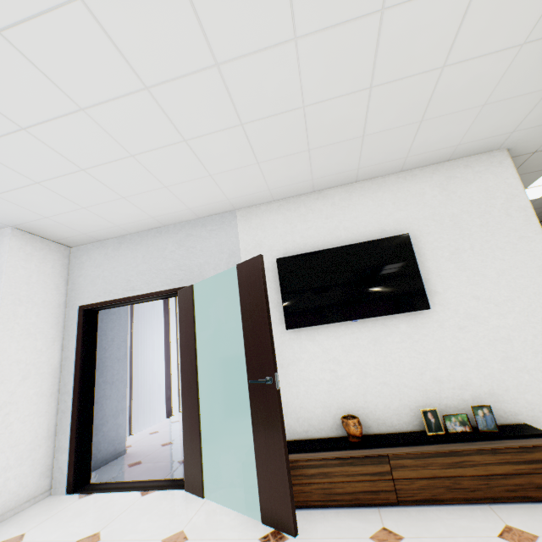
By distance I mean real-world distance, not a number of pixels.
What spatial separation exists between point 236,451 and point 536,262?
138 inches

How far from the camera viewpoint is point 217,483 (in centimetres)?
273

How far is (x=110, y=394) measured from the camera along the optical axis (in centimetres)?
410

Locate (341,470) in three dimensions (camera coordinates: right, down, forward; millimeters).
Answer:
(563, 1588, 2158)

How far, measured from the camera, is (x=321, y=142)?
2.49m

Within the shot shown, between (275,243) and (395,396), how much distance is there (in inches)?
79.3

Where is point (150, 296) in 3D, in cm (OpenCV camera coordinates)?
(-152, 32, 341)

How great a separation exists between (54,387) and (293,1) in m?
4.40

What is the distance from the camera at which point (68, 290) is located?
3.72 metres

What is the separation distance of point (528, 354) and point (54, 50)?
13.7ft

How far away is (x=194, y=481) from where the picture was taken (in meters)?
2.64

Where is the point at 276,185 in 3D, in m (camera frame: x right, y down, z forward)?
(0.06, -0.97, 3.05)

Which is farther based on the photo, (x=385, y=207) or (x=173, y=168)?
(x=385, y=207)

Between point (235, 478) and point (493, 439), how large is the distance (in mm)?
2316

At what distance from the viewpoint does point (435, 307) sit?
2.71m

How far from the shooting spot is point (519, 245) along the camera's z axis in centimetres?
268

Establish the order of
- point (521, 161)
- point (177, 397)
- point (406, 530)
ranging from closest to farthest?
point (406, 530), point (521, 161), point (177, 397)

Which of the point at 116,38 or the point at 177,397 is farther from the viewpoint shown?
the point at 177,397

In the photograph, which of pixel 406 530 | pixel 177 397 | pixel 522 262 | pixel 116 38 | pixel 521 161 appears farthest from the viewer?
pixel 177 397

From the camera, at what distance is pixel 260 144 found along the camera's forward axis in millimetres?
2414

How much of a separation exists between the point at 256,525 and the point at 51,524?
6.37 ft

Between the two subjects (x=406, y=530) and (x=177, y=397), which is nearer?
(x=406, y=530)

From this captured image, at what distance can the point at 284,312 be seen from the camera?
294 centimetres
